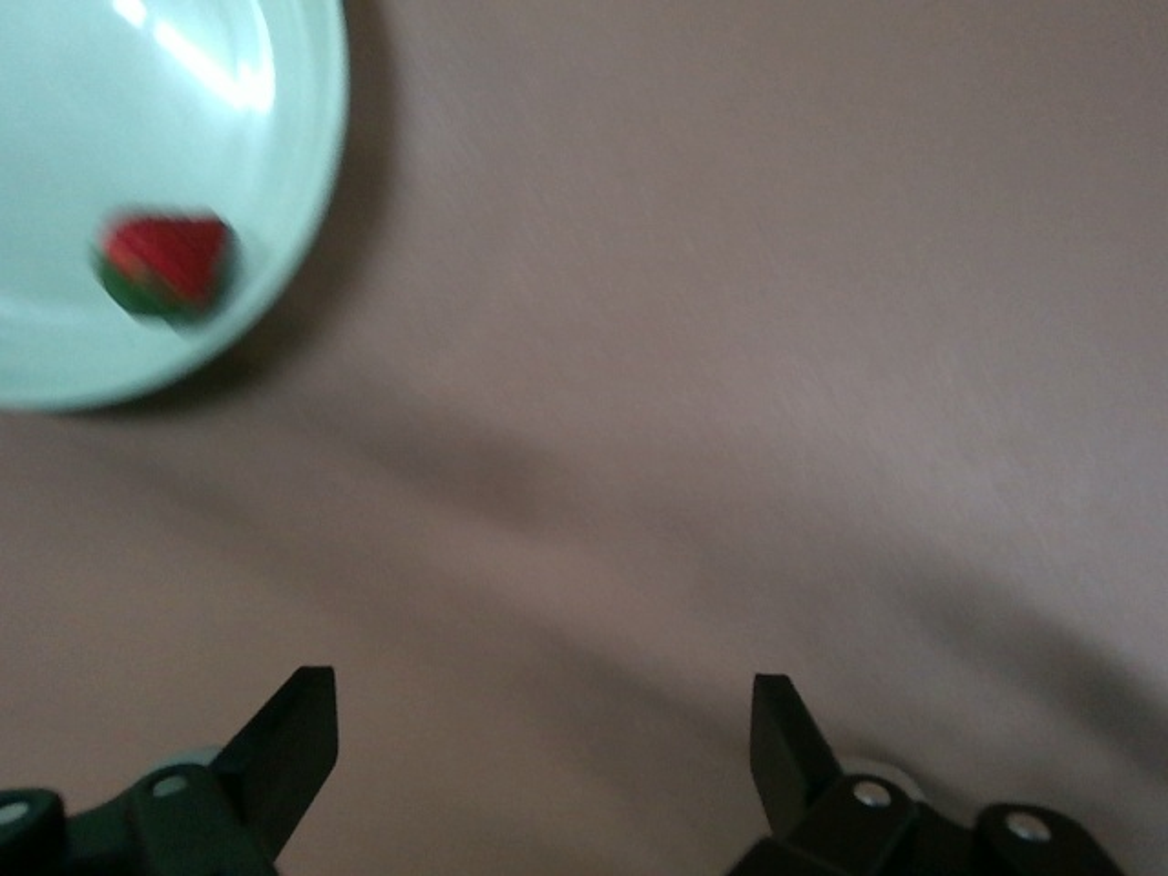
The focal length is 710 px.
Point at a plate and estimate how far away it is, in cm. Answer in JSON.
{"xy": [143, 104], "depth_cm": 21.6}
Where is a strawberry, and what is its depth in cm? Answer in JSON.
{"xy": [165, 265], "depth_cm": 20.4}
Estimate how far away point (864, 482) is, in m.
0.248
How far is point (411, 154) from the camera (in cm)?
22.4
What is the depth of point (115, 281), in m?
0.202
